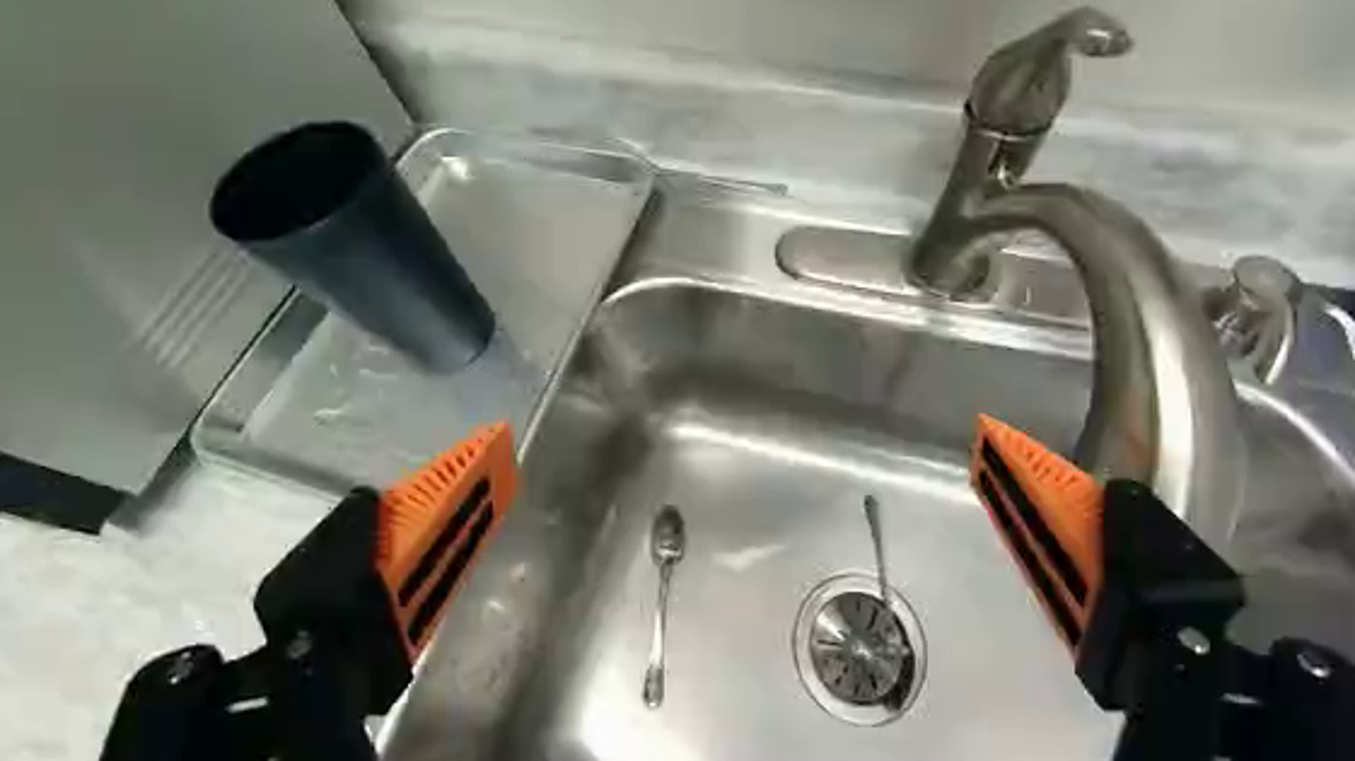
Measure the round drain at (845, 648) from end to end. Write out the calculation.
Actual size: about 11.2 cm
Endpoints: (795, 648), (923, 648)
Size in the image = 923 - 795 = 128 px
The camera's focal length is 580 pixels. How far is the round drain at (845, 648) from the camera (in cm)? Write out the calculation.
Depth = focal length * actual size / size in the image = 580 * 11.2 / 128 = 50.8 cm
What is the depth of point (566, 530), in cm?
46.7
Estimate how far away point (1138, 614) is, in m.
0.109
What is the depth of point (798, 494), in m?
0.571
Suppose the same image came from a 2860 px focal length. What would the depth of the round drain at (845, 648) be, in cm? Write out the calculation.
Depth = focal length * actual size / size in the image = 2860 * 11.2 / 128 = 250.2 cm
